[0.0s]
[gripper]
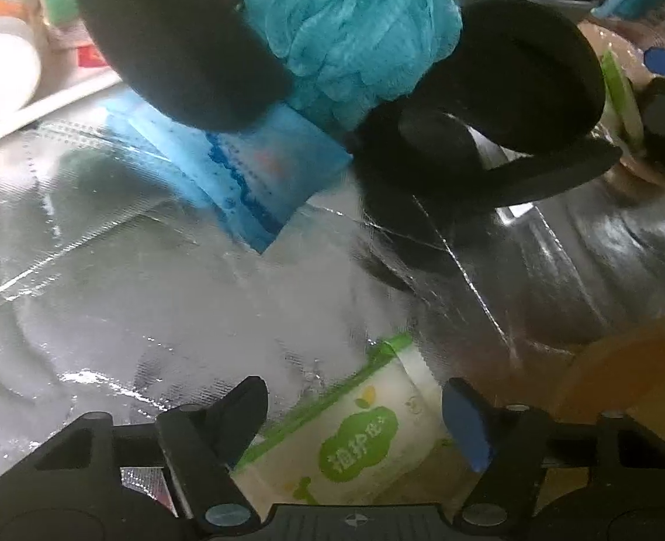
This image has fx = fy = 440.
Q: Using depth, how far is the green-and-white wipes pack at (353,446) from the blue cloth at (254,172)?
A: 138 millimeters.
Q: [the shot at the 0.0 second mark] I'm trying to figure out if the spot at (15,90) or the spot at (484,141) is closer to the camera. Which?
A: The spot at (15,90).
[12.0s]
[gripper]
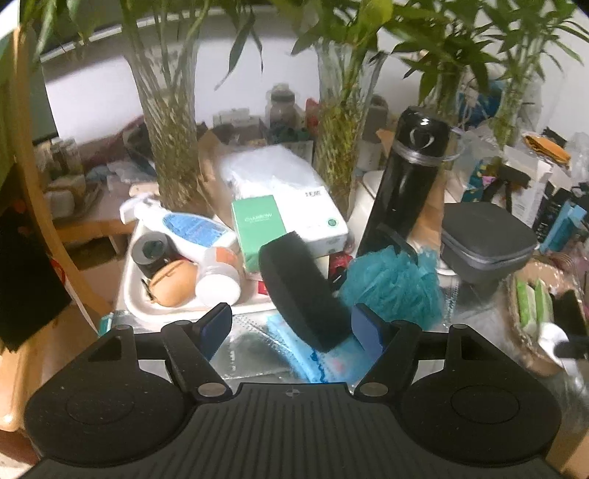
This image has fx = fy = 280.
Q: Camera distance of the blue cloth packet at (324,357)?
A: 283 millimeters.
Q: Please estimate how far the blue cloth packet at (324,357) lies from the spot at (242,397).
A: 249 millimeters.
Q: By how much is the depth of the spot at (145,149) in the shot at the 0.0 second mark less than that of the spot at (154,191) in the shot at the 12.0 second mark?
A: 249 millimeters.
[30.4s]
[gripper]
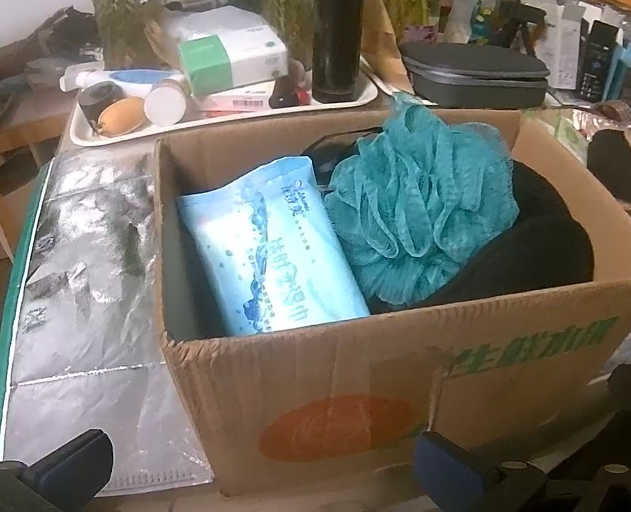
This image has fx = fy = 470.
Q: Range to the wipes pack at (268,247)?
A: 240 millimeters.
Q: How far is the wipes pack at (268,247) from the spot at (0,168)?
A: 975 millimeters.
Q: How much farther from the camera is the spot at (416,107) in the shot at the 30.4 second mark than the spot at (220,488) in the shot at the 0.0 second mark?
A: 192 millimeters.
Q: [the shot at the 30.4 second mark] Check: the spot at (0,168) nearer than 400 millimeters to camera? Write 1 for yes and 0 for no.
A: 0
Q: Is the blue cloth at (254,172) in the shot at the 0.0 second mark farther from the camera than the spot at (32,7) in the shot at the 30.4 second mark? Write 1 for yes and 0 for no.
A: 0
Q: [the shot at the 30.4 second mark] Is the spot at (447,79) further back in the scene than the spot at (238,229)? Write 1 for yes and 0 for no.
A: 1
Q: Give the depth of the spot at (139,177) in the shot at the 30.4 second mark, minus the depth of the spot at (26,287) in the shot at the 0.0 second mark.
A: 335 millimeters.
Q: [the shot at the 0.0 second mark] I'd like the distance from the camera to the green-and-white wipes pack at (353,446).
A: 174 millimeters.
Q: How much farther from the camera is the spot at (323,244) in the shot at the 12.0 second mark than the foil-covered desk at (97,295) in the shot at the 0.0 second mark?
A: 148 millimeters.
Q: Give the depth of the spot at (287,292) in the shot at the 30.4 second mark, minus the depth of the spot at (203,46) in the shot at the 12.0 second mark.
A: -411 millimeters.
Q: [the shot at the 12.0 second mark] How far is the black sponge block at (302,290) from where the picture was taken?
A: 266 millimeters.
